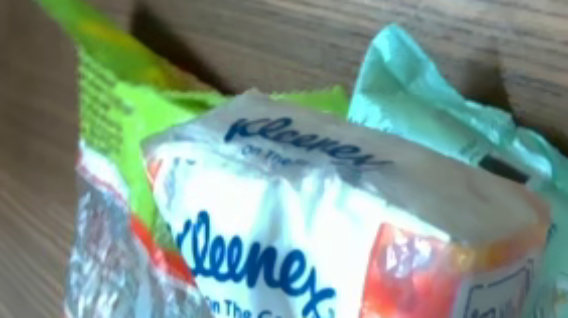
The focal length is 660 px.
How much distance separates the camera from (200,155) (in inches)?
3.40

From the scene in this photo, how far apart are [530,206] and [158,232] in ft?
0.506

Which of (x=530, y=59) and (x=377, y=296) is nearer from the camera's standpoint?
(x=377, y=296)

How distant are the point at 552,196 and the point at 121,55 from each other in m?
0.147

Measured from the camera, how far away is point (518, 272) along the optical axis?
71 mm

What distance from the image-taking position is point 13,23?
326 millimetres

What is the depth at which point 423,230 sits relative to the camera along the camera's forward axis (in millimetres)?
68

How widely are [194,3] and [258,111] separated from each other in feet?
0.486

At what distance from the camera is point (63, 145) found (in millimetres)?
310

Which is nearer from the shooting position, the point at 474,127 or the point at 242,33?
the point at 474,127

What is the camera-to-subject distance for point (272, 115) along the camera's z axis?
3.84 inches

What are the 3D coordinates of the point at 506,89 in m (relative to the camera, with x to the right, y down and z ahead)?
(0.056, -0.018, 0.160)

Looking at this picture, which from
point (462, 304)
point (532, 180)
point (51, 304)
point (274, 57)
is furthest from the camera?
point (51, 304)

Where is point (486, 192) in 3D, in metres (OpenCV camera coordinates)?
(0.025, 0.004, 0.079)

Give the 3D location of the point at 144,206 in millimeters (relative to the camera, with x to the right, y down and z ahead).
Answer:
(-45, 16, 220)

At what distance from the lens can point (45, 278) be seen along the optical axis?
341 millimetres

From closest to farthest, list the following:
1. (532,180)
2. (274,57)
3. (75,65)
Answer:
(532,180) < (274,57) < (75,65)

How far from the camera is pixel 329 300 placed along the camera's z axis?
7.5cm

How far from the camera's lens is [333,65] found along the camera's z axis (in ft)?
0.646

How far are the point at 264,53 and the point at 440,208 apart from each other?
150mm

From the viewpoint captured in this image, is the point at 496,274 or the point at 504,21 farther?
the point at 504,21

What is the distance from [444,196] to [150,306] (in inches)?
6.95

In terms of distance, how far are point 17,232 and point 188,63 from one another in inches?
6.62
